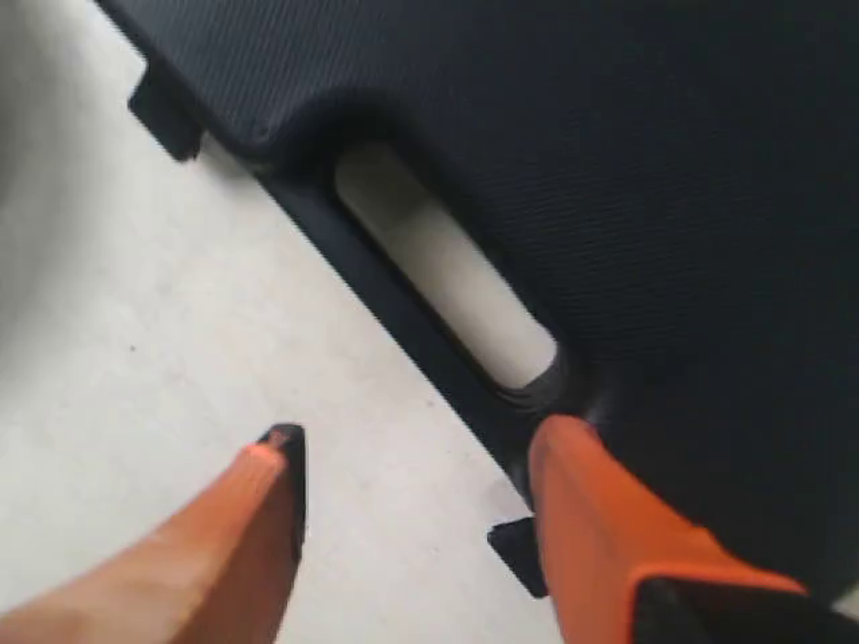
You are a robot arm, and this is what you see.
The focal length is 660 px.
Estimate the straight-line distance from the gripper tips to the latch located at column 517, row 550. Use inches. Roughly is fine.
4 inches

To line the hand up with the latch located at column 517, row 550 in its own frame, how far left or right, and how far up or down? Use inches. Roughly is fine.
right by 1 inch, down by 3 inches

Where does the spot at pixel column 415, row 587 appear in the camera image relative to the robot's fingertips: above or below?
below

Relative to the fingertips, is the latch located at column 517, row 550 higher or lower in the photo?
lower

